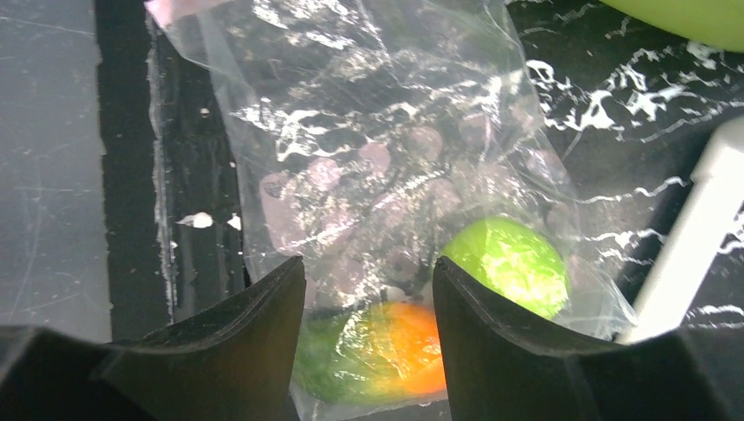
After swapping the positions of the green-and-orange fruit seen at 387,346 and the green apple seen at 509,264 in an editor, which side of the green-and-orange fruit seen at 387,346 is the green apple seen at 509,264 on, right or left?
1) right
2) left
2) left
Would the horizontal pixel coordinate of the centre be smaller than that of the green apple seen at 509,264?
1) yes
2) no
1) yes
